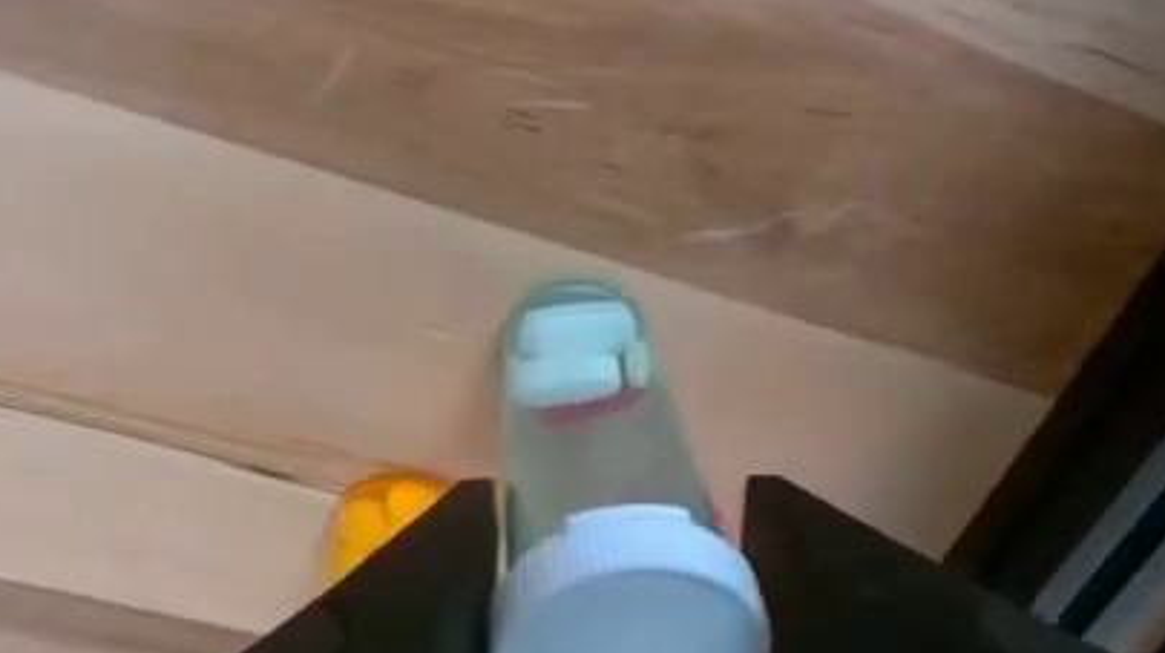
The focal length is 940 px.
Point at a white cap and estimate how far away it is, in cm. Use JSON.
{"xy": [628, 625], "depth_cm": 8.2}
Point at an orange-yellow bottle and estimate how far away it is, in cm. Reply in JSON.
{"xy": [386, 501], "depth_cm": 15.3}
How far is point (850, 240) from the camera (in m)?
0.14
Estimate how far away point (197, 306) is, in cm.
13.4
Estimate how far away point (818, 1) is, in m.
0.12
